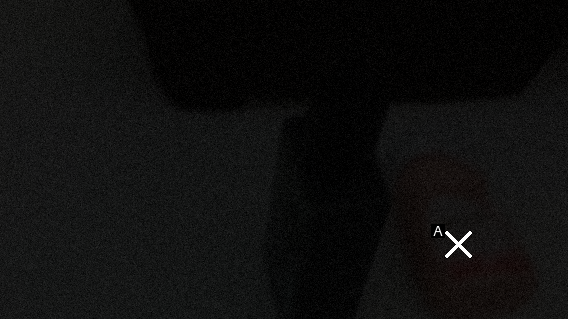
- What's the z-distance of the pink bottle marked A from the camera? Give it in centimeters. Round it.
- Approx. 41 cm.
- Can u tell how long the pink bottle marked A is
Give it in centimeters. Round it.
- Approx. 13 cm.
